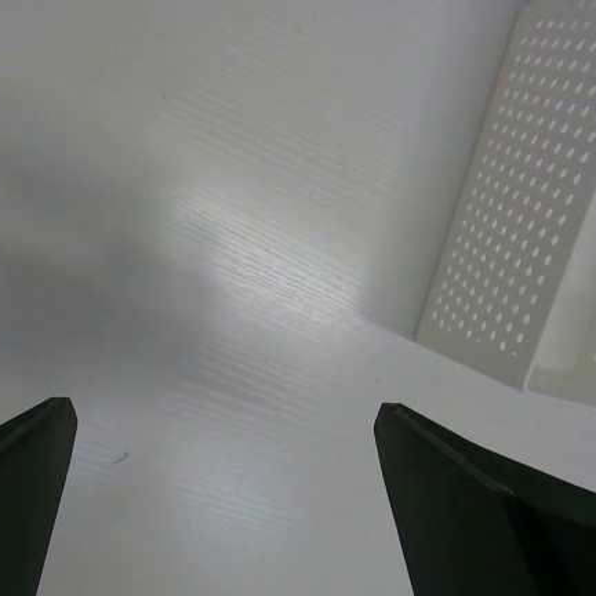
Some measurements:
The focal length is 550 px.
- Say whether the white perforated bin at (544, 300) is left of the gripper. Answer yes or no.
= No.
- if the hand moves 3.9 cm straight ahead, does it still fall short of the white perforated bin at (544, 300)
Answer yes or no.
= Yes.
